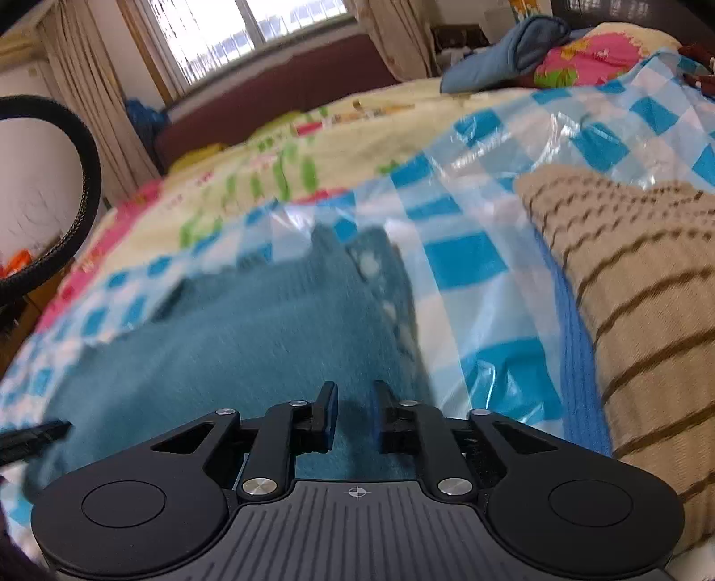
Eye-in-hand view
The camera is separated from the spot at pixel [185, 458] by 6.1 cm.
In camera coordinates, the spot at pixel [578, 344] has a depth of 15.1 cm.
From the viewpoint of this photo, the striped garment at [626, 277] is 10.7 cm away.
